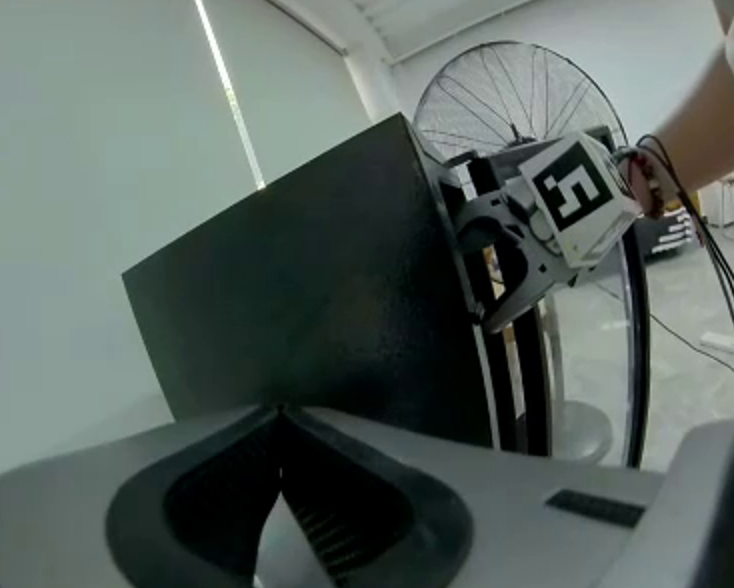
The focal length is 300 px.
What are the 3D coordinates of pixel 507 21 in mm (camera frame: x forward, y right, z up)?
(2639, 1795, 2895)

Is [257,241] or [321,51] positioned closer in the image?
[257,241]

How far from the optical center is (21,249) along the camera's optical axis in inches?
11.78

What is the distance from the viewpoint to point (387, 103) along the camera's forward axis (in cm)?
240.1

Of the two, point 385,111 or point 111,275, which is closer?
point 111,275

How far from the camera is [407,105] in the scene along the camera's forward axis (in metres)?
3.175

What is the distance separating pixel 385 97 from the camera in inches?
94.05

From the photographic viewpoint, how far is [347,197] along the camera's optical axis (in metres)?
0.163

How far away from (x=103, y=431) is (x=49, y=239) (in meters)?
0.390

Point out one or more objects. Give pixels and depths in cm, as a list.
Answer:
- standing fan [525, 95]: 88.6 cm

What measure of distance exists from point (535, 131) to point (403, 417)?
3.612ft

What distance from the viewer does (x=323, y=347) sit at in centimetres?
19.5

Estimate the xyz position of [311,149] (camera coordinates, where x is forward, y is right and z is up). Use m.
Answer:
(1.354, -0.245, 0.707)

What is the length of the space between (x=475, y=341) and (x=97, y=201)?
705 mm

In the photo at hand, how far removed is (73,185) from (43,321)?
292 millimetres

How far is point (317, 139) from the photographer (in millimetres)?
1437

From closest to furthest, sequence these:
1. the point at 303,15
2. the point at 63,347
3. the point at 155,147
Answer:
the point at 63,347
the point at 155,147
the point at 303,15

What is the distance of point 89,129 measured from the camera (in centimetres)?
42.3
